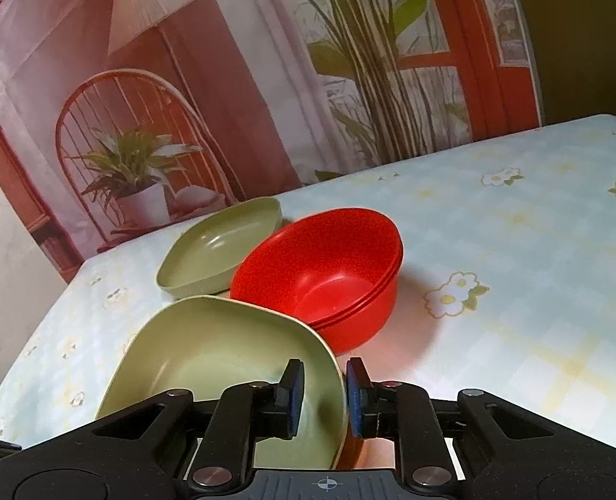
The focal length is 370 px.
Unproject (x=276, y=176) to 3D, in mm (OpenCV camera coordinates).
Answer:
(-53, -125, 624)

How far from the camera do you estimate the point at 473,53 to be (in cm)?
41.5

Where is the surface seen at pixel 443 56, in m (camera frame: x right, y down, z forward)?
(0.177, -0.264, 0.430)

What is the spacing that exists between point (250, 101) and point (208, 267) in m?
0.284

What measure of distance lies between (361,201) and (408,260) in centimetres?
13.4

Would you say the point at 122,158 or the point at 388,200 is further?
the point at 122,158

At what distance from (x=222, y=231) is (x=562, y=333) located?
38.9 centimetres

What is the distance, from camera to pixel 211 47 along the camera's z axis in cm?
49.7

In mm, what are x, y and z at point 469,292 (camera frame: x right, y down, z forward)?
(112, 28, 242)

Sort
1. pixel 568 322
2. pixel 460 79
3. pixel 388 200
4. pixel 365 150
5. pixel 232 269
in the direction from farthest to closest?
pixel 365 150
pixel 460 79
pixel 388 200
pixel 232 269
pixel 568 322

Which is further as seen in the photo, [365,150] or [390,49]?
[365,150]

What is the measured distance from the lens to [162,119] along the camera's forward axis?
23.30 inches

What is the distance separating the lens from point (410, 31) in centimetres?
42.1

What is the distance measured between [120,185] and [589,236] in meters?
0.781

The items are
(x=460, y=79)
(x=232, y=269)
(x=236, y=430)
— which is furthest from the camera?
(x=460, y=79)

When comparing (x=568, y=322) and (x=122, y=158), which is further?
(x=122, y=158)

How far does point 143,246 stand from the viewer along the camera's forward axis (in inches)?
23.48

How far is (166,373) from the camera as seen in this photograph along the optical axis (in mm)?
189

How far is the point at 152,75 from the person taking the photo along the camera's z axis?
54.1 cm

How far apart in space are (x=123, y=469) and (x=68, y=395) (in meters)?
0.388

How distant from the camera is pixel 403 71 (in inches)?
18.05

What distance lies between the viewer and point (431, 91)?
0.461m

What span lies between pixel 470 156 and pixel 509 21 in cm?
20.9
